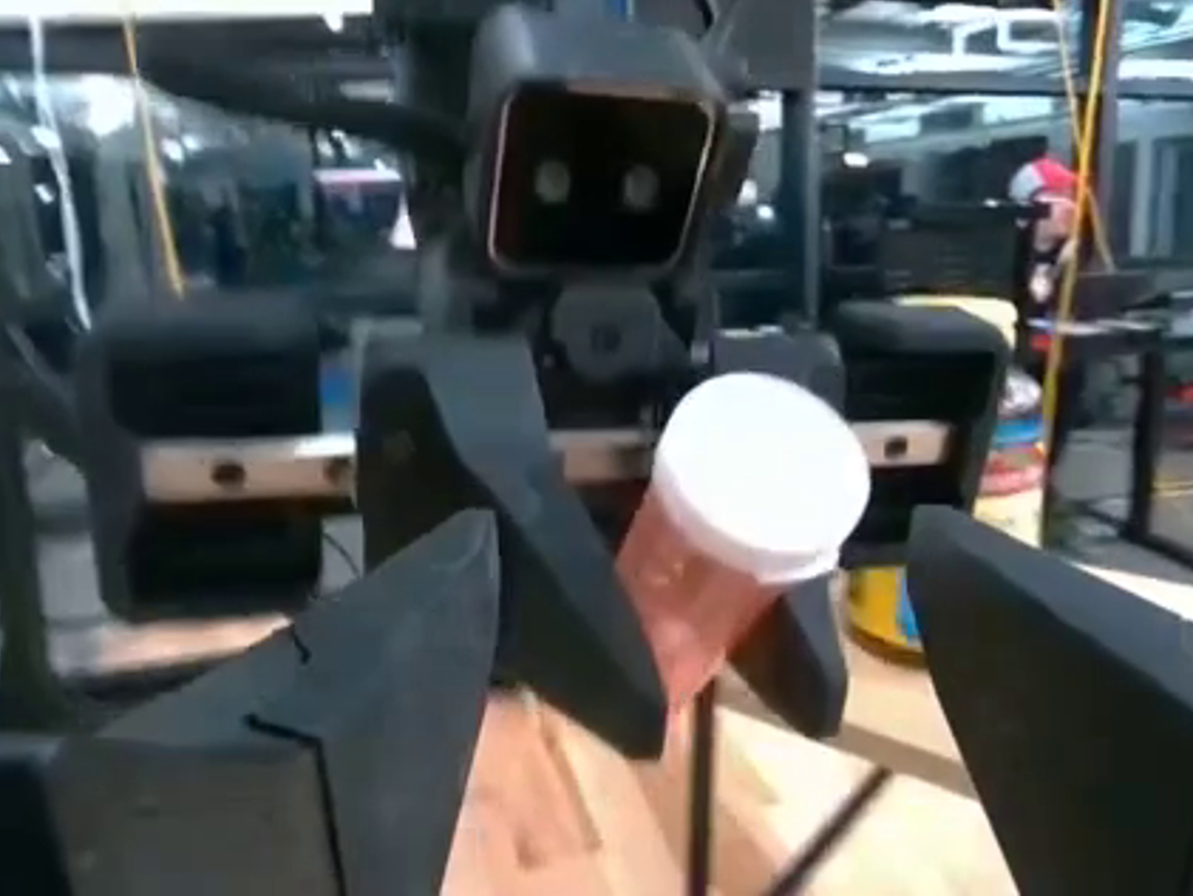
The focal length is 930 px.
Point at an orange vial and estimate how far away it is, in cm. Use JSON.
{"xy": [760, 472], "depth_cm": 11.1}
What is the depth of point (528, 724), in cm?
59.4
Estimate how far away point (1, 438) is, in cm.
52.3
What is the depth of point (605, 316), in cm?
18.2
